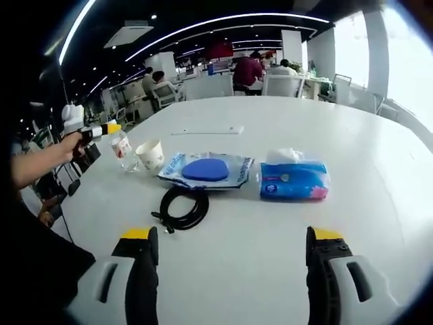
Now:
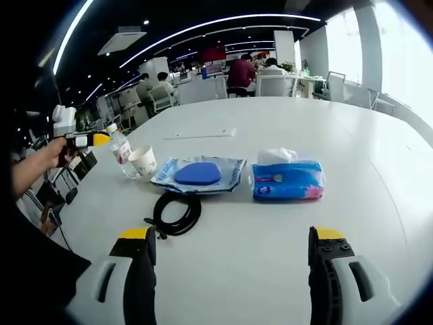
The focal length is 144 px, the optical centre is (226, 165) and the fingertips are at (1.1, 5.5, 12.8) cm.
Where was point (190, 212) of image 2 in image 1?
[197, 207]
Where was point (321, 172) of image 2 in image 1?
[326, 174]
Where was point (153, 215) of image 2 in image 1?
[159, 209]
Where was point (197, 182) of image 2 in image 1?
[205, 178]
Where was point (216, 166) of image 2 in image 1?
[224, 163]
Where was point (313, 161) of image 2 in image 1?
[319, 162]
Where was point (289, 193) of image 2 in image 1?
[295, 193]
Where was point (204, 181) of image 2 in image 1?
[212, 177]
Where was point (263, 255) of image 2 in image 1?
[268, 252]
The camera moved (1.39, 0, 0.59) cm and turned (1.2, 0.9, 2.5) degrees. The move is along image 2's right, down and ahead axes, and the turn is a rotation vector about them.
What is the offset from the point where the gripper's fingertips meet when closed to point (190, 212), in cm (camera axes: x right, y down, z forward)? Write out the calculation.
In image 1: (197, 207)
Lens distortion: small
With the camera's turn undone = (197, 207) rotated by (-1.2, -0.9, -2.5) degrees = (196, 212)
Disparity in x = 196 - 190 = 6 px, too small to triangulate
Estimated depth ≈ 26.2 cm
Right of the camera ≈ -7.2 cm
Down from the camera ≈ 9.3 cm
From the fingertips = (right, down, depth) - fingertips = (-7.2, 9.3, 26.2) - (1.1, 5.5, 12.8) = (-8.3, 3.8, 13.4) cm
Between the fingers? no
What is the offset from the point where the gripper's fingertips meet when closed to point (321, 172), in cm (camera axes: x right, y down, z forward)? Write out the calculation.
In image 1: (326, 174)
Lens distortion: too large to triangulate
Estimated depth ≈ 23.2 cm
Right of the camera ≈ 18.0 cm
Down from the camera ≈ 1.5 cm
From the fingertips = (right, down, depth) - fingertips = (18.0, 1.5, 23.2) - (1.1, 5.5, 12.8) = (16.9, -4.0, 10.4) cm
Between the fingers? no
